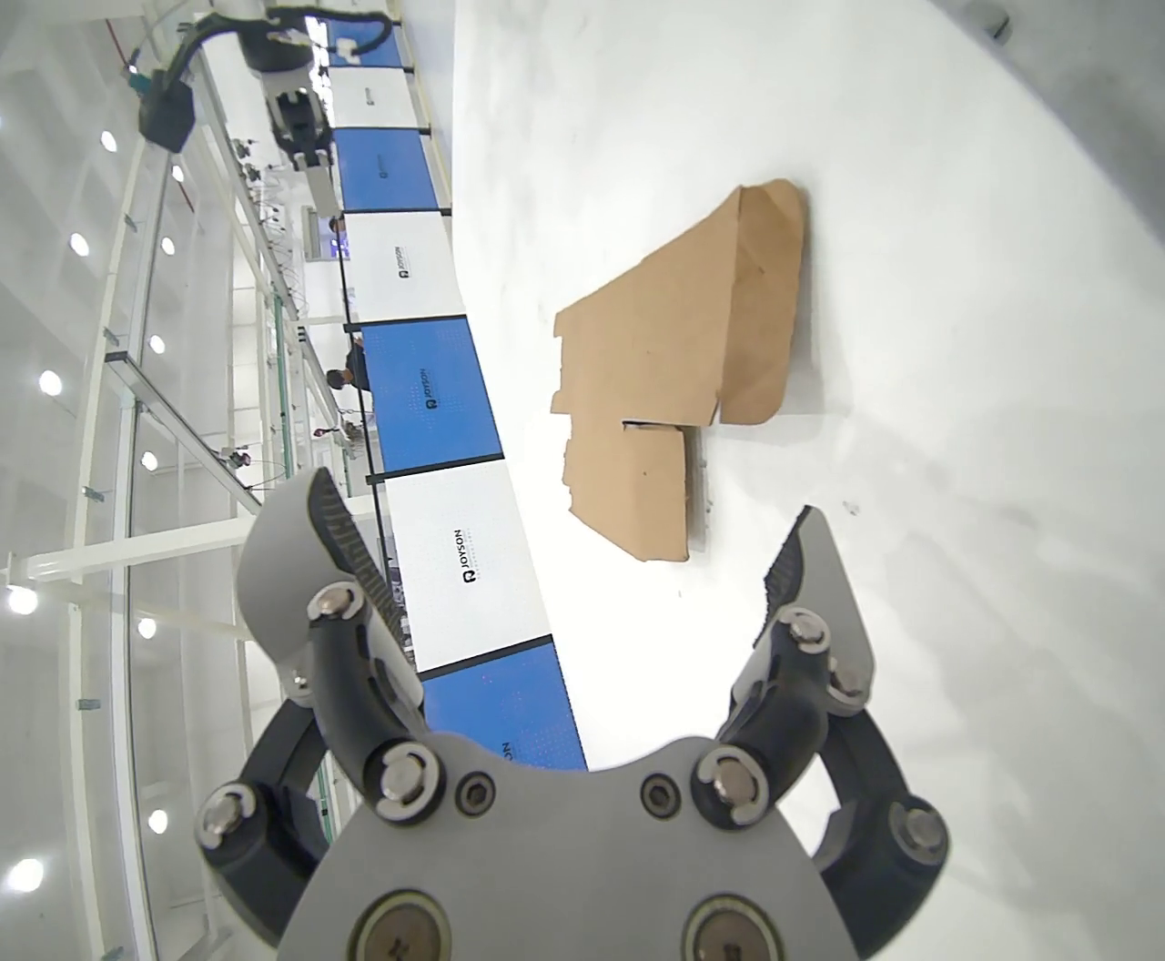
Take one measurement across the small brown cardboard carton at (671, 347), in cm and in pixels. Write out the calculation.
Real span: about 15.4 cm
Endpoints: (649, 558), (684, 232)
Span in pixels = sqrt((684 - 649)^2 + (558 - 232)^2) = 328 px
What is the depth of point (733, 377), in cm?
14.7
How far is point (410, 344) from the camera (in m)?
3.486
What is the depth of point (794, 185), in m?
0.137
